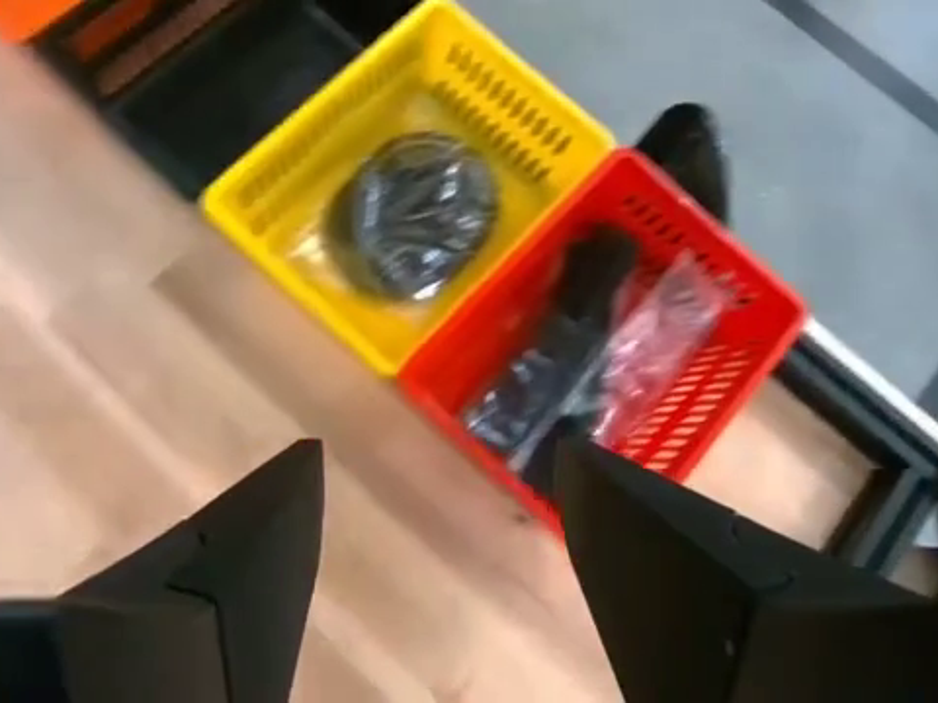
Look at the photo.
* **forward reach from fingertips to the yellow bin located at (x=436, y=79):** 10 inches
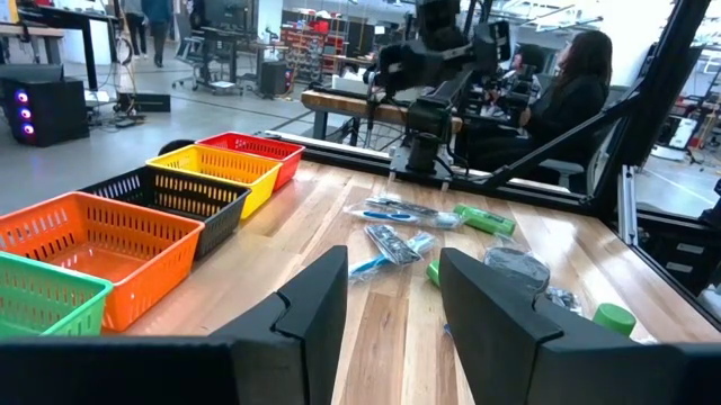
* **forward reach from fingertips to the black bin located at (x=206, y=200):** 14 inches
